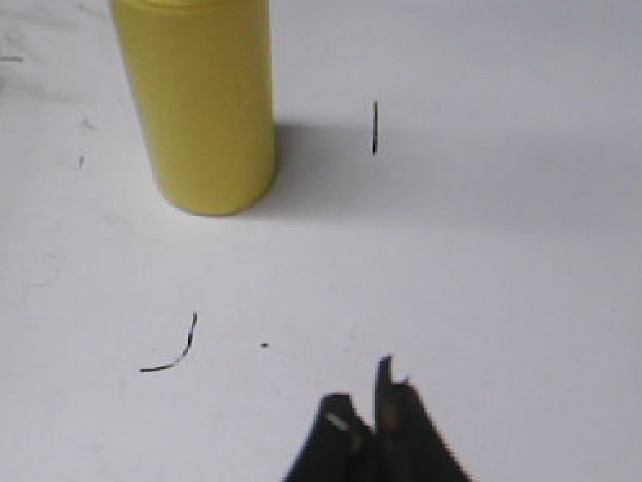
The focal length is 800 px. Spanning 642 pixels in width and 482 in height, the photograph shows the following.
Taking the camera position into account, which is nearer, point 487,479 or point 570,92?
point 487,479

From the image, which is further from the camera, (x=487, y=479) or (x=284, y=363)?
(x=284, y=363)

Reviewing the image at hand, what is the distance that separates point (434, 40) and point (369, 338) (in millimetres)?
204

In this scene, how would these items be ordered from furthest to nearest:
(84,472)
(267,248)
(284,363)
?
(267,248)
(284,363)
(84,472)

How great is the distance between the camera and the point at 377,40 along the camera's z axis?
485 millimetres

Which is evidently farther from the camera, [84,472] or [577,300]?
[577,300]

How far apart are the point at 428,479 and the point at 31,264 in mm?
344

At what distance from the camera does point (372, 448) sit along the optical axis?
0.094 meters

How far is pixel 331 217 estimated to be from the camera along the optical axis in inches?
16.40

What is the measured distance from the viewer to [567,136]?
0.450 meters

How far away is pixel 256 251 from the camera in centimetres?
40.4

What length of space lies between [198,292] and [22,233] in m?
0.093

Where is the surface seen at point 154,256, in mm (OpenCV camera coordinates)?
(-81, 8, 400)

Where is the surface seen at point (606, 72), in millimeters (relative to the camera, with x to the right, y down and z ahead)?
(171, -101, 477)

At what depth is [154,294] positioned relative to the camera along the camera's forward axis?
15.35 inches

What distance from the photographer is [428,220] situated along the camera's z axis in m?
0.418

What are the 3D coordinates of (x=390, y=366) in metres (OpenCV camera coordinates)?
(0.032, 0.057, 0.368)

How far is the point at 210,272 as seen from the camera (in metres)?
0.397

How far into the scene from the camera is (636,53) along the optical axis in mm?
487

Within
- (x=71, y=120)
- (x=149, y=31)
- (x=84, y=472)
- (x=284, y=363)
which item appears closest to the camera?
(x=149, y=31)

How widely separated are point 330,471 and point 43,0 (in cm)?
46.4

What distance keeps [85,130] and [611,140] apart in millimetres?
290

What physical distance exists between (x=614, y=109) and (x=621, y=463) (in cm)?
21.0
